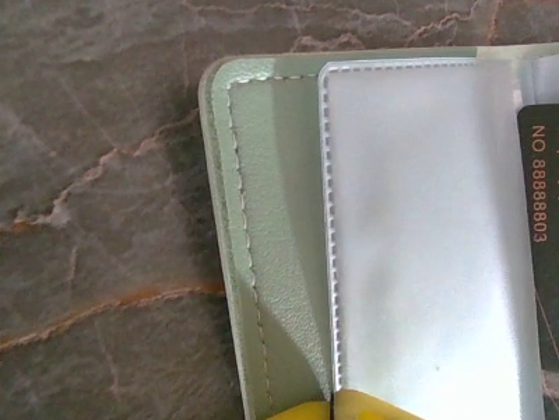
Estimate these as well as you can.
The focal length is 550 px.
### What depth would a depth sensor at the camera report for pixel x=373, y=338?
9.7 centimetres.

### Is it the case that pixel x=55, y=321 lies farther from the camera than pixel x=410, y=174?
No.

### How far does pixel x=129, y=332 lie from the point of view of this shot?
8.3 centimetres.

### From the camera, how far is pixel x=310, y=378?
9.2 centimetres.

